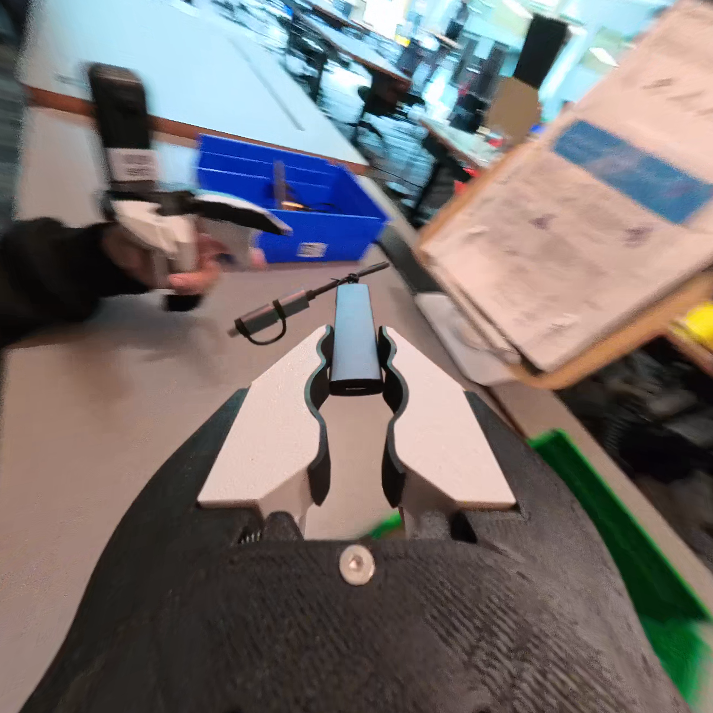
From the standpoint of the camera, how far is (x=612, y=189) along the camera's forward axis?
1.297 ft

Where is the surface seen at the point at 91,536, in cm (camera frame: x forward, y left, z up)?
(23.5, 20.9, -14.2)

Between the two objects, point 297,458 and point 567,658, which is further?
point 297,458

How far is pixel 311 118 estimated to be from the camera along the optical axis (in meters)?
1.04

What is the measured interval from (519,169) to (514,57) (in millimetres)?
2610

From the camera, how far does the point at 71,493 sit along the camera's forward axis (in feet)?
0.81

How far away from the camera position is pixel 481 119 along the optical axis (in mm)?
3728

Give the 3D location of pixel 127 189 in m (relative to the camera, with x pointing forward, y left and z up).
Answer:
(0.277, 0.212, 0.155)

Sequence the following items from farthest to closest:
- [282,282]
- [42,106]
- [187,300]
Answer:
[42,106] → [282,282] → [187,300]

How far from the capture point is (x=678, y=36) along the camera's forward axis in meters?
0.39

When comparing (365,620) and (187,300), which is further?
(187,300)

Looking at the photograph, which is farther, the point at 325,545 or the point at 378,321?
the point at 378,321

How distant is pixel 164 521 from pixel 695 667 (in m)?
0.44

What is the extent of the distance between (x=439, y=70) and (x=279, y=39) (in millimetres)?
2381

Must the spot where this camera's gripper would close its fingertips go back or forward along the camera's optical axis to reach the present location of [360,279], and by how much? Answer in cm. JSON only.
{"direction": "forward", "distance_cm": 44.1}

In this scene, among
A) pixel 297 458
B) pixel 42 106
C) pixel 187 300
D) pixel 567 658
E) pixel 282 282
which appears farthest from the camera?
pixel 42 106

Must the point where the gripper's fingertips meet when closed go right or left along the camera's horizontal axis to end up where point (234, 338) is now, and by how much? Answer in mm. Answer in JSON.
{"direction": "left", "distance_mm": 162}

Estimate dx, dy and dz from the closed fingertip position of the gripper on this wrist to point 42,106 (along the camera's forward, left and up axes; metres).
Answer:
(0.405, 0.586, 0.453)

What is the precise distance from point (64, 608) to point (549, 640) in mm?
316

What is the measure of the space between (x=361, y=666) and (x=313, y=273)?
0.55 metres

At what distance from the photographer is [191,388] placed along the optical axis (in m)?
0.34

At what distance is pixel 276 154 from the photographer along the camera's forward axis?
56.8 centimetres

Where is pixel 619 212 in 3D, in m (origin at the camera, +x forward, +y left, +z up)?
(0.388, -0.342, 0.186)

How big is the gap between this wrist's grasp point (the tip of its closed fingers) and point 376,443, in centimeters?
26.2

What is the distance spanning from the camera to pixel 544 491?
0.07m

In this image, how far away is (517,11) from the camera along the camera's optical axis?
15.365ft

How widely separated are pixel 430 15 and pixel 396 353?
7.00 m
